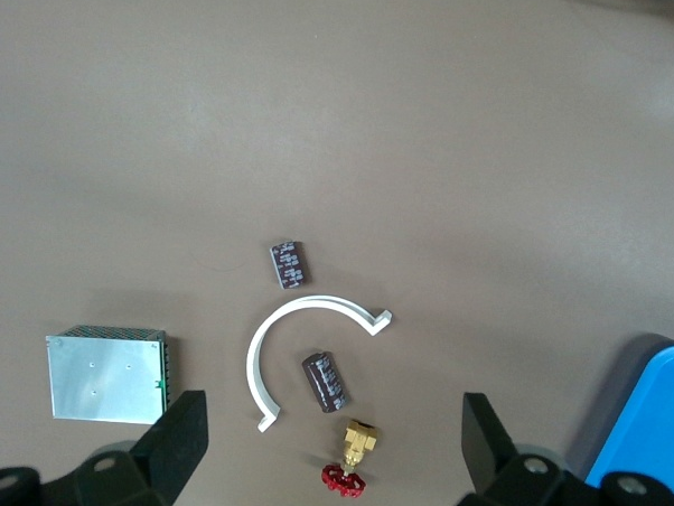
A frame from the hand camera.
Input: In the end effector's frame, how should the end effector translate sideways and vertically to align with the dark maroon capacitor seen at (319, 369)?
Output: 3.6 cm left and 9.4 cm down
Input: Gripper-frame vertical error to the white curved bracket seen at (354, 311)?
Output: 2.9 cm down
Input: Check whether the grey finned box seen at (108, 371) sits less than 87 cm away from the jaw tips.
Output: yes
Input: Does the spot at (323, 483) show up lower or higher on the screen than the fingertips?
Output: lower
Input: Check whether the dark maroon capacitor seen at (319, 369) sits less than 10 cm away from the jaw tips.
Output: no
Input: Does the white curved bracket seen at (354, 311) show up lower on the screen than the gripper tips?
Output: no
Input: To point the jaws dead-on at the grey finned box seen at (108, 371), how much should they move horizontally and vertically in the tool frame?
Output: 27.2 cm left and 9.7 cm down
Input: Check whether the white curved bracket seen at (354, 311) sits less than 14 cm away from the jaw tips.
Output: no
